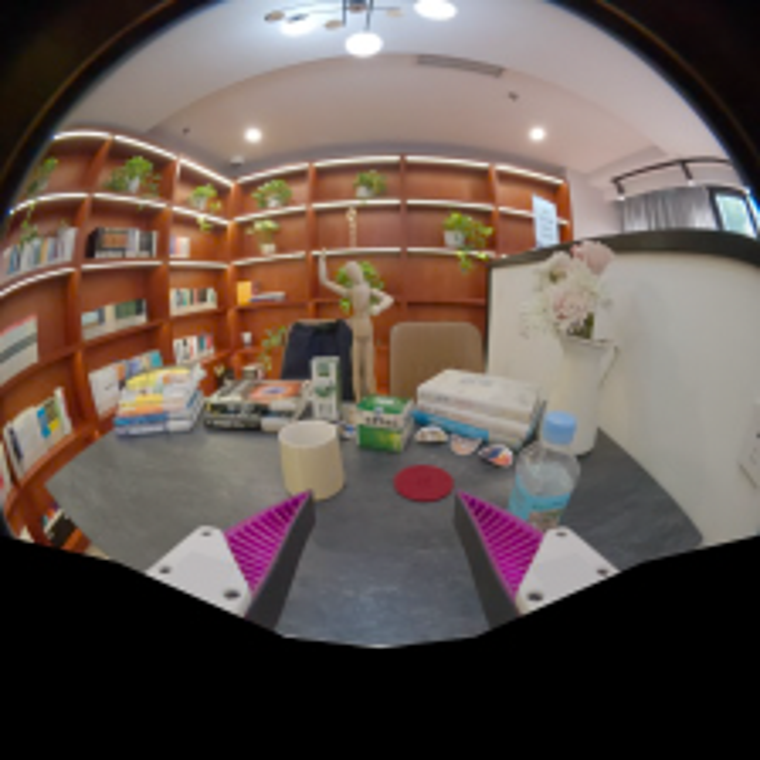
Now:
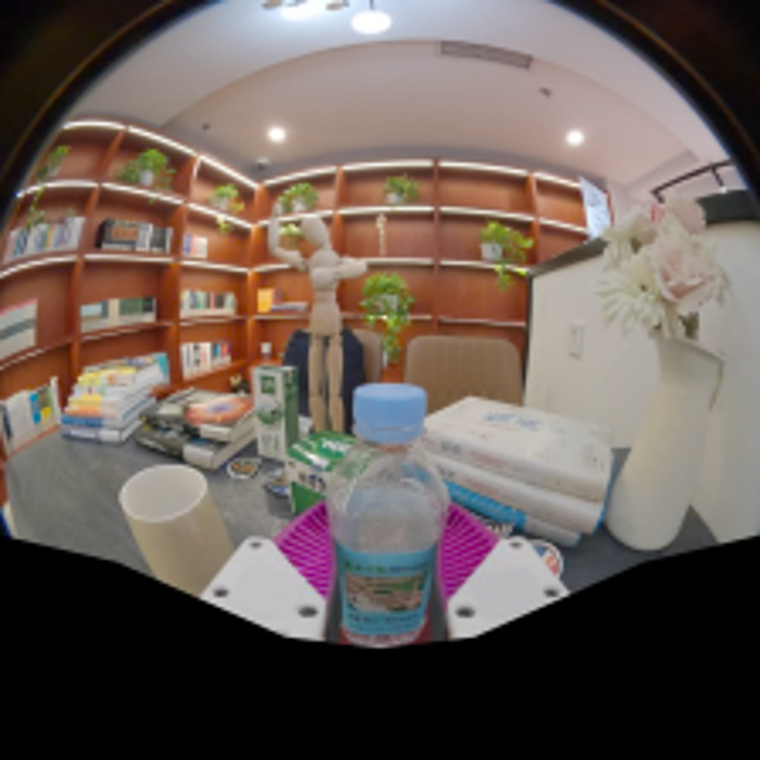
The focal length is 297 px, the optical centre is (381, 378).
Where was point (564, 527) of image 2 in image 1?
[509, 436]
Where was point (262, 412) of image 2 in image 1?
[319, 389]
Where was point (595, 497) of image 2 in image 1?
[525, 419]
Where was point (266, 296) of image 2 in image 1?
[245, 289]
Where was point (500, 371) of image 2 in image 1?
[465, 348]
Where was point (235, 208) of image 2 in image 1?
[213, 207]
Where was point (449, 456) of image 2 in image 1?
[441, 403]
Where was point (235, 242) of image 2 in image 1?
[213, 239]
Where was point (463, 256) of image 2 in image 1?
[427, 243]
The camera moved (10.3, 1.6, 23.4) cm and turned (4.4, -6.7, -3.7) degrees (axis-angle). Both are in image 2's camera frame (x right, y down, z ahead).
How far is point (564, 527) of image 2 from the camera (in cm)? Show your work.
Match in image 1: (509, 436)
Lens distortion: too large to triangulate
Depth by eye ~ 21.0 cm
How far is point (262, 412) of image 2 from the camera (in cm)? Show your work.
Match in image 1: (319, 389)
Lens distortion: too large to triangulate
Depth by eye ~ 38.4 cm
